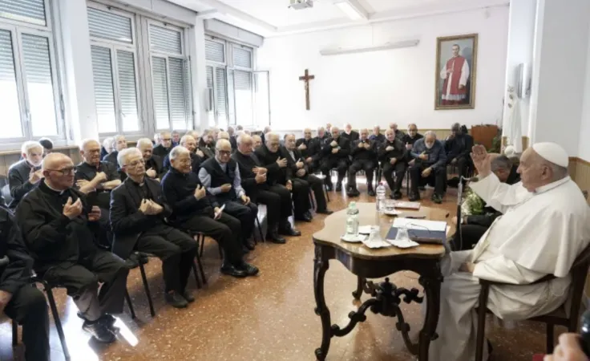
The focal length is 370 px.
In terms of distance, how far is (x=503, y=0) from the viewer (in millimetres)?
7695

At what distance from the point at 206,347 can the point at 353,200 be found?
4.40 metres

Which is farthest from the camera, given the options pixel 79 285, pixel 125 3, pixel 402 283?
pixel 125 3

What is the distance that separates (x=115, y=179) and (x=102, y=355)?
238 cm

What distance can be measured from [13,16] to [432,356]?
6382 mm

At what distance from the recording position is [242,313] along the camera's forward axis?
2.84m

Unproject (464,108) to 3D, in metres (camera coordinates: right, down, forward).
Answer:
(3.89, -1.65, 8.49)

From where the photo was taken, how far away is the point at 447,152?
6926 millimetres

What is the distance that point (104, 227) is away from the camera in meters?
3.59

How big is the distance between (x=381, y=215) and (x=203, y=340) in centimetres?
149

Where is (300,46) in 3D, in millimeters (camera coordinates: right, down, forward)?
(142, -3657, 10086)

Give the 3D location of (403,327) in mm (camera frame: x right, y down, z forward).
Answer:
(641, 867, 2184)

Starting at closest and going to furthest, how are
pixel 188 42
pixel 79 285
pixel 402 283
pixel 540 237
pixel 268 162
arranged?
pixel 540 237
pixel 79 285
pixel 402 283
pixel 268 162
pixel 188 42

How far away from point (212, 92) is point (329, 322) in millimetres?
7288

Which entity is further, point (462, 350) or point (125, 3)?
point (125, 3)

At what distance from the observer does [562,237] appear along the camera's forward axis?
1759 millimetres

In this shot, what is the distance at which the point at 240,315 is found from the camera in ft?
9.20

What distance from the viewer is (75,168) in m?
4.04

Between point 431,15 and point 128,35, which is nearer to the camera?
point 128,35

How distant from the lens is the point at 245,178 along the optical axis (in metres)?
4.51

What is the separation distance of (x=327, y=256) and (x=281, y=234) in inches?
104

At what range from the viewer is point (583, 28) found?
3.14 meters

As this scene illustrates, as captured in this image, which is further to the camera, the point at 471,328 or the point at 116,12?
the point at 116,12
